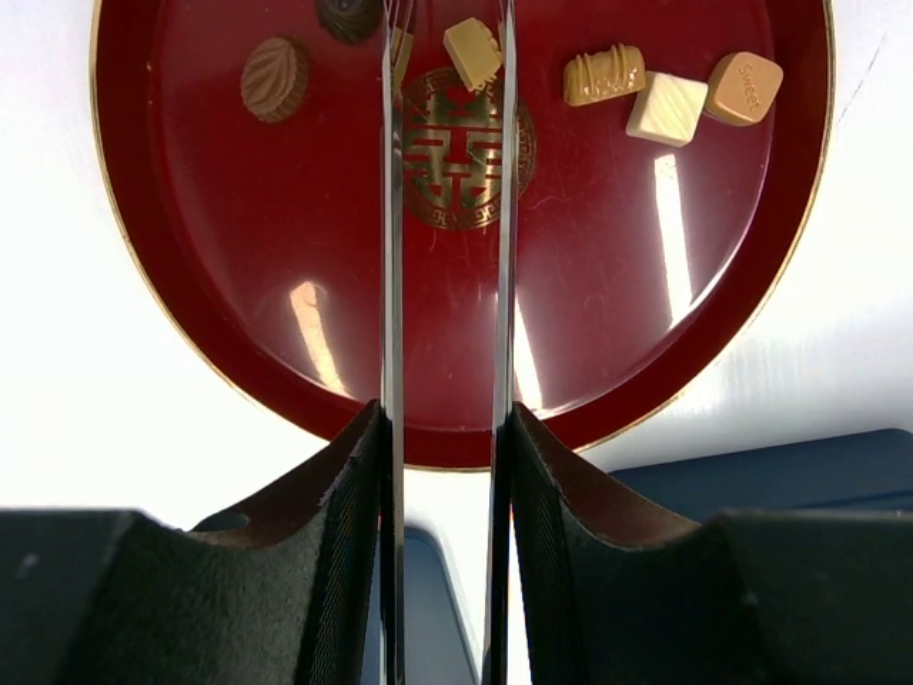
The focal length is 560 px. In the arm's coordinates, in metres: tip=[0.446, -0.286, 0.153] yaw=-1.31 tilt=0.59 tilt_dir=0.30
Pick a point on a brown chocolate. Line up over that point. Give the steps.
Brown chocolate: pixel (350, 20)
Going straight down, the gripper lands at: (454, 307)
Offset right in the picture ≈ -0.042 m
Offset up in the picture ≈ 0.122 m
Picture right, in the arm's axes = (cos(yaw), sin(yaw)) = (cos(-1.31), sin(-1.31)) = (0.258, -0.966)
Picture up, in the arm's axes = (-sin(yaw), cos(yaw)) = (0.966, 0.258)
Move = offset right · picture right + offset up · picture up = -0.042 · (0.258, -0.966) + 0.122 · (0.966, 0.258) = (0.107, 0.072) m
Goal = tip + move = (0.446, -0.286) + (0.107, 0.072) = (0.553, -0.214) m
Length of the move = √(0.107² + 0.072²) = 0.129 m
Already lined up (within 0.02 m)? 0.129 ≥ 0.02, so no
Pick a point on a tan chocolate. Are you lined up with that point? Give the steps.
Tan chocolate: pixel (746, 79)
Going straight down, the gripper lands at: (454, 307)
Offset right in the picture ≈ 0.120 m
Offset up in the picture ≈ 0.100 m
Picture right, in the arm's axes = (cos(yaw), sin(yaw)) = (cos(-1.31), sin(-1.31)) = (0.258, -0.966)
Picture up, in the arm's axes = (-sin(yaw), cos(yaw)) = (0.966, 0.258)
Move = offset right · picture right + offset up · picture up = 0.120 · (0.258, -0.966) + 0.100 · (0.966, 0.258) = (0.128, -0.090) m
Goal = tip + move = (0.446, -0.286) + (0.128, -0.090) = (0.574, -0.376) m
Length of the move = √(0.128² + (-0.090)²) = 0.156 m
Lined up (within 0.02 m)? 0.156 ≥ 0.02, so no
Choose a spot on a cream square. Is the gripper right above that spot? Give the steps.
Cream square: pixel (671, 103)
Going straight down, the gripper lands at: (454, 307)
Offset right in the picture ≈ 0.088 m
Offset up in the picture ≈ 0.090 m
Picture right, in the arm's axes = (cos(yaw), sin(yaw)) = (cos(-1.31), sin(-1.31)) = (0.258, -0.966)
Picture up, in the arm's axes = (-sin(yaw), cos(yaw)) = (0.966, 0.258)
Move = offset right · picture right + offset up · picture up = 0.088 · (0.258, -0.966) + 0.090 · (0.966, 0.258) = (0.110, -0.062) m
Goal = tip + move = (0.446, -0.286) + (0.110, -0.062) = (0.556, -0.348) m
Length of the move = √(0.110² + (-0.062)²) = 0.126 m
Lined up (within 0.02 m)? 0.126 ≥ 0.02, so no
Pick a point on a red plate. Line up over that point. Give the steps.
Red plate: pixel (654, 246)
Going straight down, the gripper lands at: (454, 307)
Offset right in the picture ≈ 0.093 m
Offset up in the picture ≈ 0.031 m
Picture right, in the arm's axes = (cos(yaw), sin(yaw)) = (cos(-1.31), sin(-1.31)) = (0.258, -0.966)
Picture up, in the arm's axes = (-sin(yaw), cos(yaw)) = (0.966, 0.258)
Move = offset right · picture right + offset up · picture up = 0.093 · (0.258, -0.966) + 0.031 · (0.966, 0.258) = (0.054, -0.082) m
Goal = tip + move = (0.446, -0.286) + (0.054, -0.082) = (0.500, -0.368) m
Length of the move = √(0.054² + (-0.082)²) = 0.098 m
Already lined up (within 0.02 m)? 0.098 ≥ 0.02, so no
